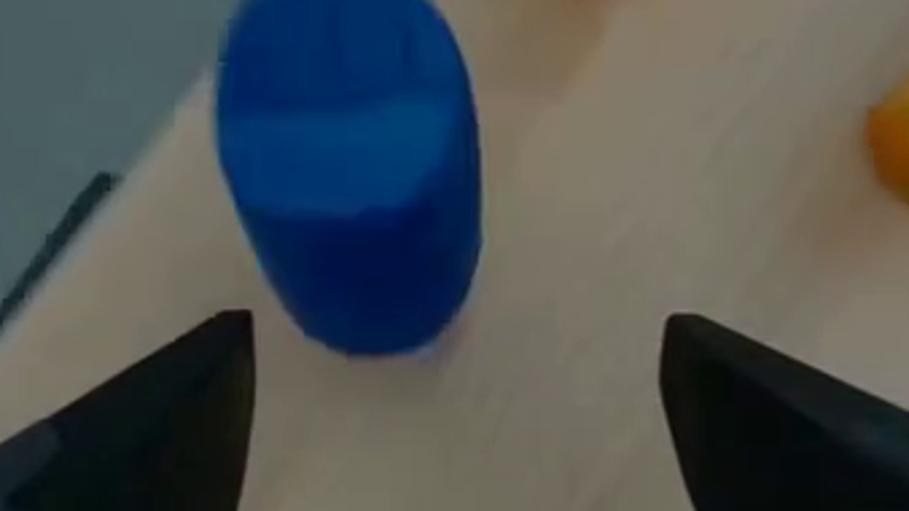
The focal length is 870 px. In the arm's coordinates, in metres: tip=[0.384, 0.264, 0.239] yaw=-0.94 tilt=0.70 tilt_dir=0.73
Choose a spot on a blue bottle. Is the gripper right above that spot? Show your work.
Blue bottle: pixel (350, 154)
Spot straight below the gripper: (479, 436)
Gap right in the picture ≈ -0.015 m
Gap up in the picture ≈ 0.030 m
Picture right, in the arm's axes = (cos(yaw), sin(yaw)) = (cos(-0.94), sin(-0.94)) = (0.590, -0.808)
Picture up, in the arm's axes = (-sin(yaw), cos(yaw)) = (0.808, 0.590)
Move = gap right × picture right + gap up × picture up = -0.015 × (0.590, -0.808) + 0.030 × (0.808, 0.590) = (0.015, 0.030) m
Goal = tip + move = (0.384, 0.264) + (0.015, 0.030) = (0.399, 0.294) m
Length of the move = √(0.015² + 0.030²) = 0.034 m
Lined up (within 0.02 m)? 0.034 ≥ 0.02, so no
